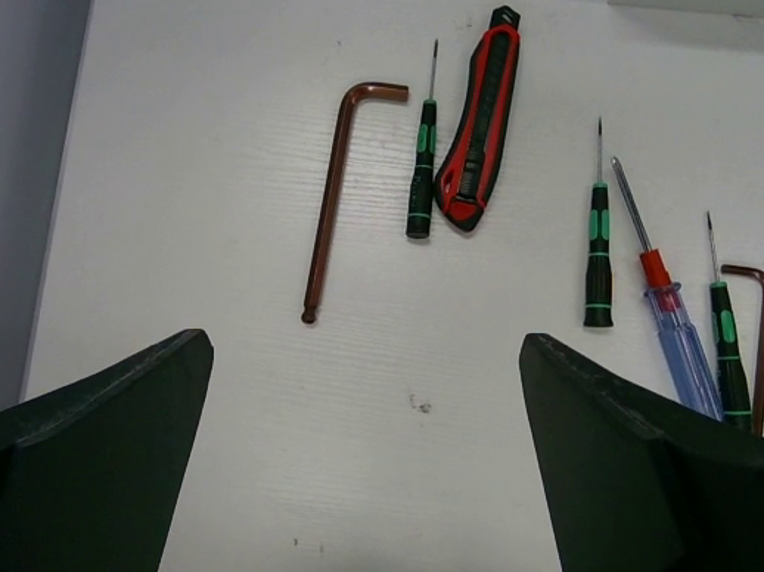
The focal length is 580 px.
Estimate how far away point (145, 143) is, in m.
0.423
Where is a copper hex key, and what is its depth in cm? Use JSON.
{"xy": [369, 90], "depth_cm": 41.0}
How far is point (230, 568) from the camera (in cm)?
38.7
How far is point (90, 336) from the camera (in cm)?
41.1
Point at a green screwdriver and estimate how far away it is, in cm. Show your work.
Location: (599, 282)
Edges: (598, 124), (598, 326)
Apparent size = 326 - 124 = 202 px
True size: about 14.2 cm
Distance from the camera = focal length * true size / apparent size = 580 * 14.2 / 202 = 40.8 cm
